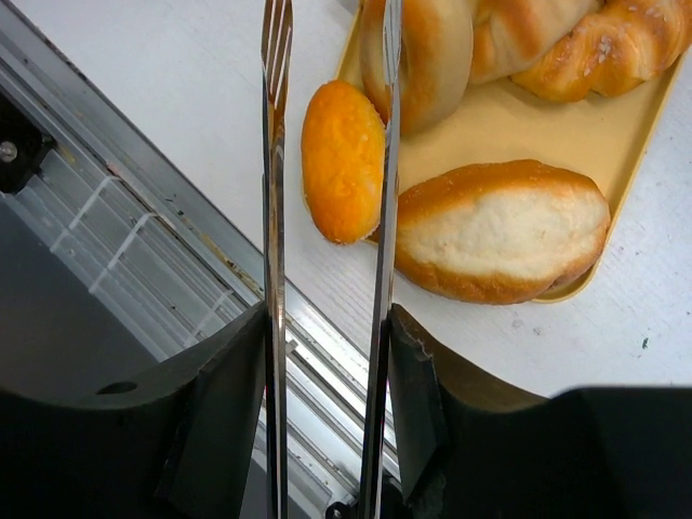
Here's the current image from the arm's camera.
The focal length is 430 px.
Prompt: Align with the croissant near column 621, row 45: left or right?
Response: right

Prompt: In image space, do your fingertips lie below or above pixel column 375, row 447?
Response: above

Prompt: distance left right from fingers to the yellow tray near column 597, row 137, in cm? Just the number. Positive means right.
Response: 18.2

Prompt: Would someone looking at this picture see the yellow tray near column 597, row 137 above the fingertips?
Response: yes

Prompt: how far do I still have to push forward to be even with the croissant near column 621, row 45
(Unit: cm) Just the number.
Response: 18.3

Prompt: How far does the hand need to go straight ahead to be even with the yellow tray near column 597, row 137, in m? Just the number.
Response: 0.176

